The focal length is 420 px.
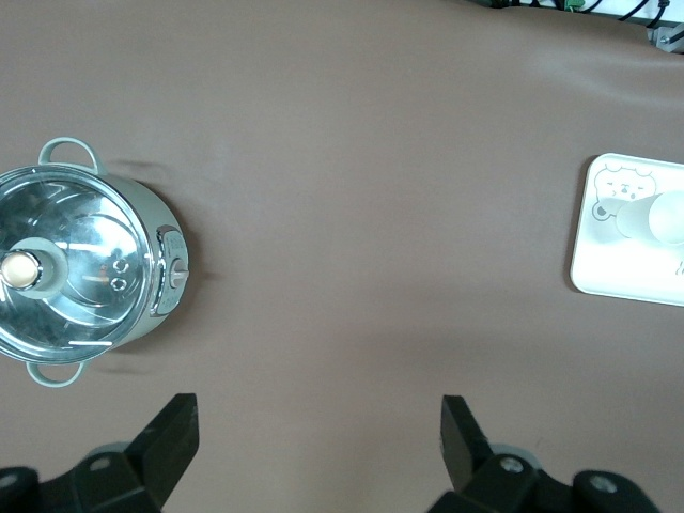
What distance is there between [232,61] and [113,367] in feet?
1.65

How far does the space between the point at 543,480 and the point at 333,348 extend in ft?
1.82

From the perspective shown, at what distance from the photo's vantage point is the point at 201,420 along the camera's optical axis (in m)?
0.65

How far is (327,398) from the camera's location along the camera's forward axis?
65.5cm

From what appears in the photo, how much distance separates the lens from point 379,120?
63.1 cm

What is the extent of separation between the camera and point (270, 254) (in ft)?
2.09

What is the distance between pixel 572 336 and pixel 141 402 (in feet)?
2.27

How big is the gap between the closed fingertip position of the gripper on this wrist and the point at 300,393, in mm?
514

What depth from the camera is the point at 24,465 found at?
641 mm

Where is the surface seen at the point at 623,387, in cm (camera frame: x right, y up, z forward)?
(45.7, -20.7, 67.4)

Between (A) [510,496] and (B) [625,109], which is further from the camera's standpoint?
(B) [625,109]

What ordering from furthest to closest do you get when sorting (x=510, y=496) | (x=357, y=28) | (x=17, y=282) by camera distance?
1. (x=357, y=28)
2. (x=17, y=282)
3. (x=510, y=496)

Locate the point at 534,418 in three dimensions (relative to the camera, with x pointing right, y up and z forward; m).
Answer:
(0.309, -0.257, 0.671)

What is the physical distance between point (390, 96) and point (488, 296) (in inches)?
13.63

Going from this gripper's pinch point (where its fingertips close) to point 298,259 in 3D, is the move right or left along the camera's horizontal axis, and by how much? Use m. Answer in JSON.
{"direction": "left", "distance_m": 0.062}

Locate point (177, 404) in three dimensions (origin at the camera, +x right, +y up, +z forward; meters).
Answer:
(-0.057, -0.049, 0.141)

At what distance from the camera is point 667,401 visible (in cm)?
67.9

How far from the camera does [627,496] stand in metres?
0.09

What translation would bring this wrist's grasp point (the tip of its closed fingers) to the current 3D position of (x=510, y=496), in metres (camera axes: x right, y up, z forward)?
(0.048, 0.008, -0.070)

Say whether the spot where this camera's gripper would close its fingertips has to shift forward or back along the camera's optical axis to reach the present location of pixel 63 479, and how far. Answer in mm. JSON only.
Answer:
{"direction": "back", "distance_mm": 58}

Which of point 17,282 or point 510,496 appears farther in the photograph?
point 17,282

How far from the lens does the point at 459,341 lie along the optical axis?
658 millimetres

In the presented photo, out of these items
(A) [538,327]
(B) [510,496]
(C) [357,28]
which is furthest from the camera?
(A) [538,327]

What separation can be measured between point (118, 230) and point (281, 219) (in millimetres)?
223

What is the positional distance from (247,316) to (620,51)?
0.71 m

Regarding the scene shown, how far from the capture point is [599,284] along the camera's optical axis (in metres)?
0.66
